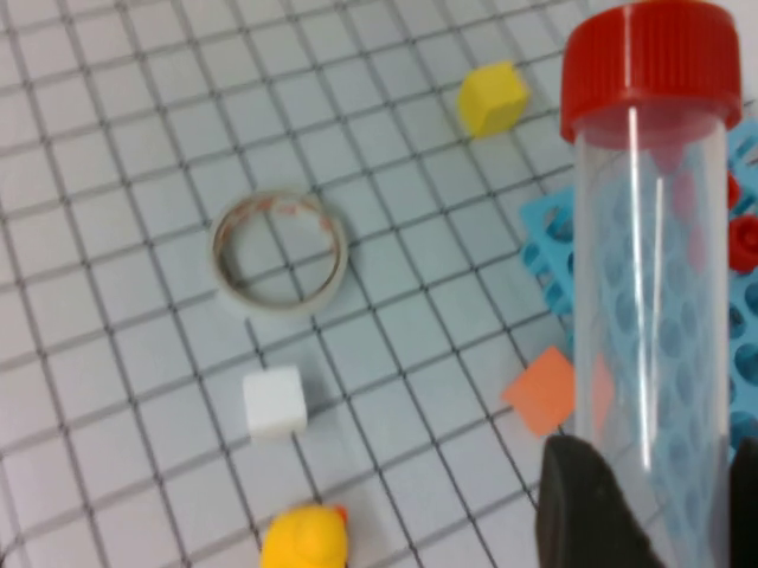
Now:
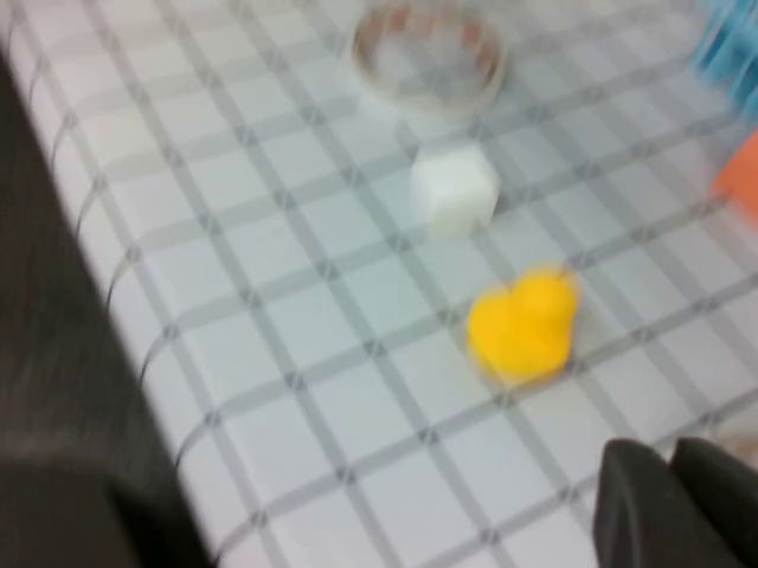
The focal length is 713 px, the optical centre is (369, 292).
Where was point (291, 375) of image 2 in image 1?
out of view
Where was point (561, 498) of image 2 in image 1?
out of view
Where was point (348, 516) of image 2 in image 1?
out of view
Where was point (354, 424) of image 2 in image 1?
out of view
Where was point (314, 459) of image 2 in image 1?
out of view
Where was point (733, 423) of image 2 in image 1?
out of view
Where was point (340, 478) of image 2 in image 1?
out of view
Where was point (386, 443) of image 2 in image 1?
out of view
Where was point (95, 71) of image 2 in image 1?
out of view
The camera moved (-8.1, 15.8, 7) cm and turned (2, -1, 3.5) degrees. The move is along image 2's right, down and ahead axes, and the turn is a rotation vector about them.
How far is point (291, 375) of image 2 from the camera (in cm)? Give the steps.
Match in image 1: out of view, so can't triangulate
Depth ~ 34.5 cm
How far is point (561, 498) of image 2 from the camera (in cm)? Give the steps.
Match in image 1: out of view, so can't triangulate
Depth ~ 32.6 cm
